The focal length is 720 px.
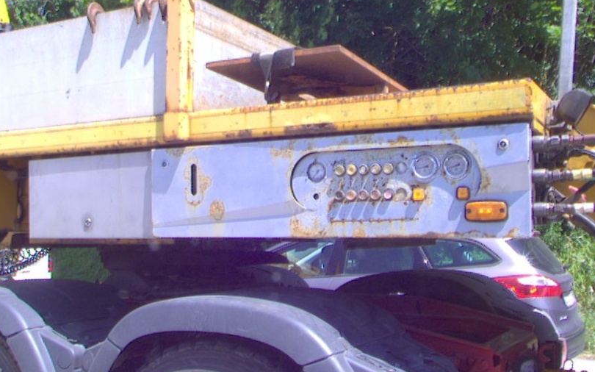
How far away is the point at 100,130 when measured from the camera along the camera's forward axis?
2541 mm

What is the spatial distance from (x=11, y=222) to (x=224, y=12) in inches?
59.1

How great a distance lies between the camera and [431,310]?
3.66 metres

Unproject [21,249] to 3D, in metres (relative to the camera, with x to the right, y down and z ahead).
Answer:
(-1.40, 0.31, 3.57)

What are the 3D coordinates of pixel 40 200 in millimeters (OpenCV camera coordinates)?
(-1240, 65, 3409)

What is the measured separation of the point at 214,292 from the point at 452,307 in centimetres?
122

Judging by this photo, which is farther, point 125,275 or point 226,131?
point 125,275

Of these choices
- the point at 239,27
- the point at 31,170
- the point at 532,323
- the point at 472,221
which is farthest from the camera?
the point at 532,323

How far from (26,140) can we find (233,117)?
940mm

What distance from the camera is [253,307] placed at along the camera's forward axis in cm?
405

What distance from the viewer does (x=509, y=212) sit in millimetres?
2115

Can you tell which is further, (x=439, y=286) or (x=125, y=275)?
(x=439, y=286)

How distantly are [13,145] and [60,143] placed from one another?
23 cm

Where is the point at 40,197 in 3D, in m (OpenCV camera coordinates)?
(-1.24, 0.05, 3.40)

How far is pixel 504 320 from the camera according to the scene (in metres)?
3.69

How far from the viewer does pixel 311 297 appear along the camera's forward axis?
4744 mm

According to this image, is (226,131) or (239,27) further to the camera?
(239,27)

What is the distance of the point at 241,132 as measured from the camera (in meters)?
2.34

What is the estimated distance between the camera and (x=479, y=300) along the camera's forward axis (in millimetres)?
3770

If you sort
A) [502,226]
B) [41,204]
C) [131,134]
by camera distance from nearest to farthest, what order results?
[502,226], [131,134], [41,204]

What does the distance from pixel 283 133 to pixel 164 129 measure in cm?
44

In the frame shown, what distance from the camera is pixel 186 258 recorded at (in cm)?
318

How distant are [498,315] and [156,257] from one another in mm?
1798
